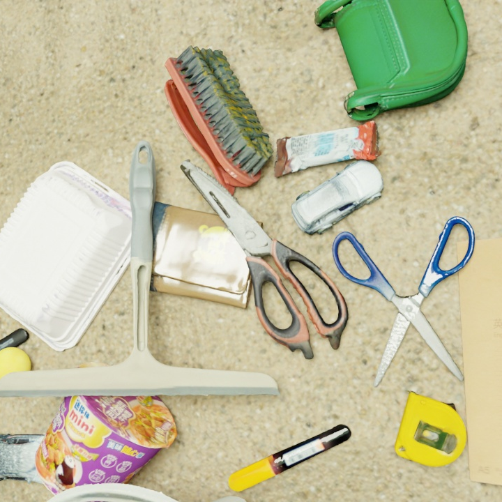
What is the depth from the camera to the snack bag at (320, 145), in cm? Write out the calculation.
Edges: (276, 157), (377, 139)
Physical span across the view ≈ 9.8 cm
Span in the image = √((377 − 276)² + (157 − 139)²) = 103 px
Focal length ≈ 640 px
Depth = focal length × physical span / span in the image = 640 × 9.8 / 103 = 60.9 cm
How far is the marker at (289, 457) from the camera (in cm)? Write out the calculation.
Edges: (229, 485), (349, 429)
Physical span across the view ≈ 12.3 cm
Span in the image = √((349 − 229)² + (485 − 429)²) = 132 px
Depth = focal length × physical span / span in the image = 640 × 12.3 / 132 = 59.6 cm
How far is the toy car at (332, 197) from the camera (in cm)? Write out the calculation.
Edges: (296, 223), (379, 171)
Physical span across the view ≈ 9.3 cm
Span in the image = √((379 − 296)² + (223 − 171)²) = 98 px
Depth = focal length × physical span / span in the image = 640 × 9.3 / 98 = 60.7 cm
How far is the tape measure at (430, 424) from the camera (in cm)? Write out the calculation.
Edges: (400, 422), (465, 444)
Physical span across the view ≈ 6.0 cm
Span in the image = √((465 − 400)² + (444 − 422)²) = 69 px
Depth = focal length × physical span / span in the image = 640 × 6.0 / 69 = 55.7 cm
